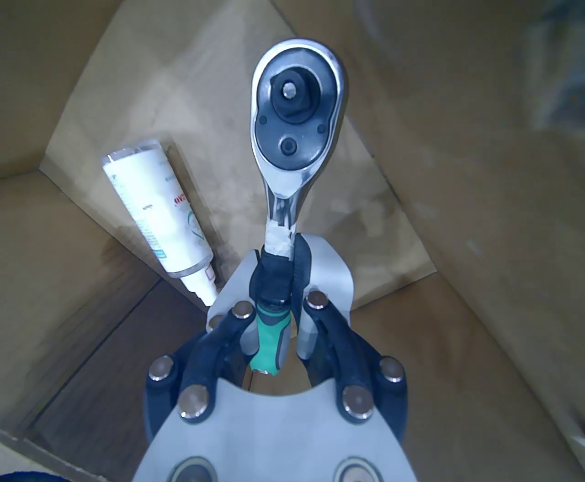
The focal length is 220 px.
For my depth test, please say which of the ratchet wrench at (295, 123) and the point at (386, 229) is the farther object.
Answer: point at (386, 229)
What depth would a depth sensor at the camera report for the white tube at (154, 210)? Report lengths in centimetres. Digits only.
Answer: 14.7
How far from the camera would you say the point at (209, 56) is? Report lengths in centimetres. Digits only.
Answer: 12.8
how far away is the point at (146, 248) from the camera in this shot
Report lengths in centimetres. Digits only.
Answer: 20.5
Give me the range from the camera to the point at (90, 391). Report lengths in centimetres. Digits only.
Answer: 13.5
